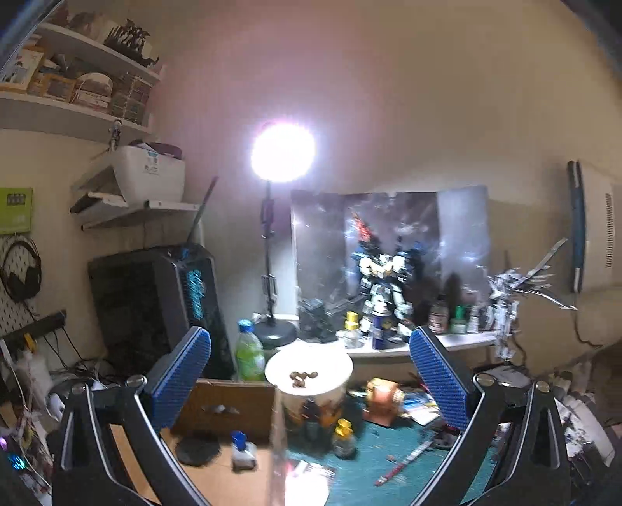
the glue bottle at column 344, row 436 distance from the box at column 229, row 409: 23 centimeters
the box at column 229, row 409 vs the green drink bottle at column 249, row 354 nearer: the box
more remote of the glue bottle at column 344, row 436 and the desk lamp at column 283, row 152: the desk lamp
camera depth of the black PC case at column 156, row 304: 53 centimeters
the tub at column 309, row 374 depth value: 44 centimeters
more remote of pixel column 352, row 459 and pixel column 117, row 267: pixel column 117, row 267
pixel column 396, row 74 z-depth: 60 centimeters
